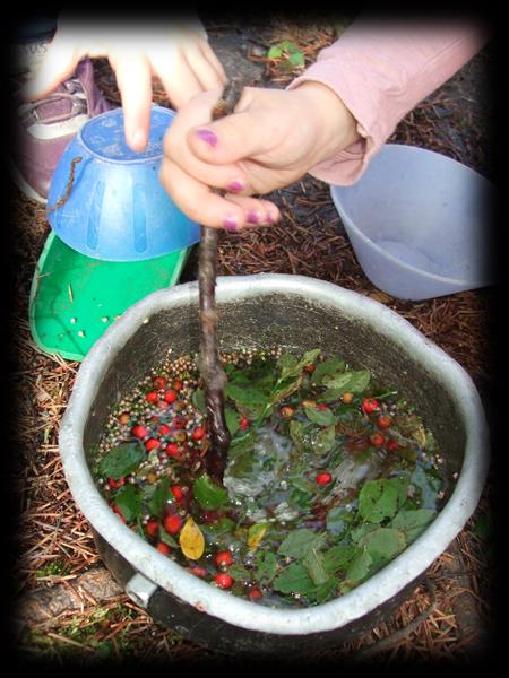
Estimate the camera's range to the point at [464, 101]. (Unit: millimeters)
1107
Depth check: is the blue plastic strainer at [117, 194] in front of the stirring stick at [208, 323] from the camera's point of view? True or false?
False
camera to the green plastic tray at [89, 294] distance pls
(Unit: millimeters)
891
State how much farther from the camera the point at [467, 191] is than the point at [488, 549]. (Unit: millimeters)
135
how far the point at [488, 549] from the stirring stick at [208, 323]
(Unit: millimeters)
274
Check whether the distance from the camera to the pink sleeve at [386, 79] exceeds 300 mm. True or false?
True
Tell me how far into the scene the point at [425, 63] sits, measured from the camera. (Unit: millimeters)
674
